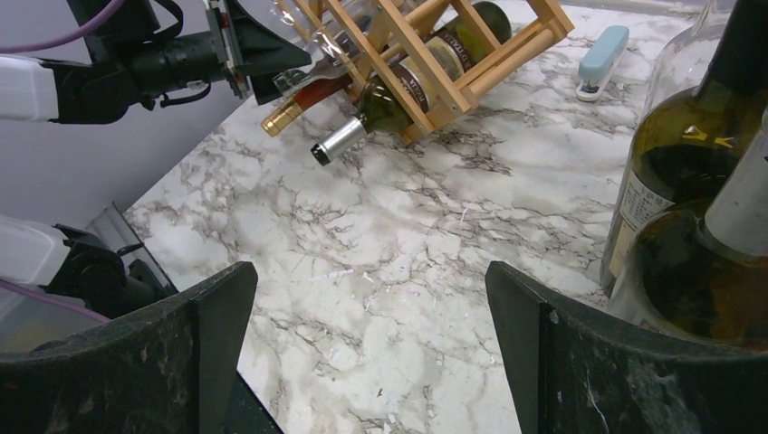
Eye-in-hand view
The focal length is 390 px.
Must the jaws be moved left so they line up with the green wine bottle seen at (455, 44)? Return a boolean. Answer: false
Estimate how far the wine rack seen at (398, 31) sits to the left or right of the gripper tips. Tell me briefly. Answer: 16 millimetres to the right.
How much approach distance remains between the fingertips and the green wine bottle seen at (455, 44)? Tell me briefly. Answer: Looks like 379 millimetres.
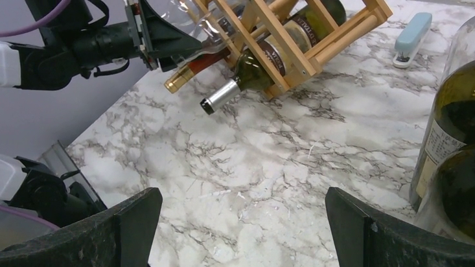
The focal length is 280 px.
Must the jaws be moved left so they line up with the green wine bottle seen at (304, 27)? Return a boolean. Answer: false
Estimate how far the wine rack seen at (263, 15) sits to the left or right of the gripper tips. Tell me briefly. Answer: 16 millimetres to the right.
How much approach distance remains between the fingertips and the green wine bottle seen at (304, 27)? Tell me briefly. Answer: Looks like 376 millimetres.
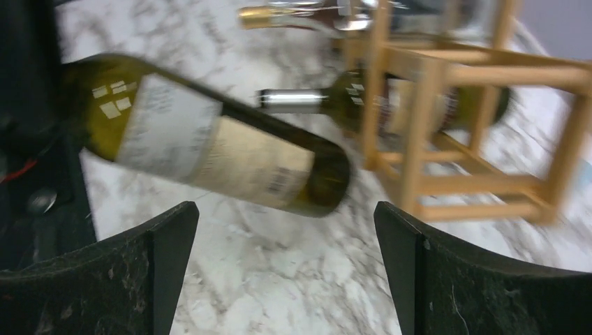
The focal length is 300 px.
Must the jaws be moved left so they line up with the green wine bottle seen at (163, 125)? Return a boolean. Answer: true
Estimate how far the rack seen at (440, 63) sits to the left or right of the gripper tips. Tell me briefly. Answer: 95 millimetres to the right.
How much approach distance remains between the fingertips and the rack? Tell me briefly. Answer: Looks like 90 millimetres.
